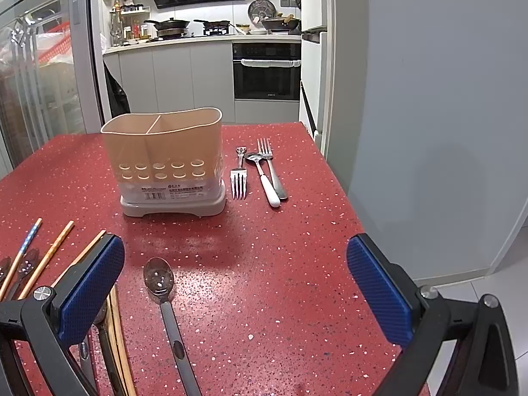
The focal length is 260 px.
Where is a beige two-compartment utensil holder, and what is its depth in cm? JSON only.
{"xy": [166, 160], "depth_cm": 31.8}
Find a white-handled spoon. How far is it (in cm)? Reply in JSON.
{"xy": [265, 180], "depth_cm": 42.1}
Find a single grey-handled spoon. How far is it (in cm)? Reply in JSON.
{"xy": [171, 315], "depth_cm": 21.5}
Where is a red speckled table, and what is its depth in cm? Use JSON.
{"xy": [284, 276], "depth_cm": 26.1}
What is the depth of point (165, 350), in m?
0.185
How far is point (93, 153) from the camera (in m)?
0.575
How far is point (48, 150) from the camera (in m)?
0.614
